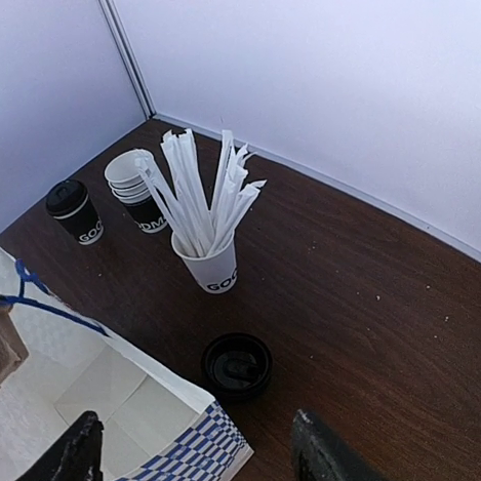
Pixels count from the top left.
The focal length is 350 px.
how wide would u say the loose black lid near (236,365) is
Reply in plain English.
roughly 0.088m
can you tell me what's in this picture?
a dark wooden table holds some cups, a cup full of paper-wrapped sticks that look like straws, a loose black lid, and part of a white container with a blue checked edge, with the gripper's dark fingers at the bottom.
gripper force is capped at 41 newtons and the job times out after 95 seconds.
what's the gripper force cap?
41 newtons
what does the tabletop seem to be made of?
it seems to be dark brown wood or a wood-look laminate.
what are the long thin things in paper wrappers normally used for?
they look like wrapped straws, which are normally used for sipping drinks.
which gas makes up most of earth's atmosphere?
nitrogen
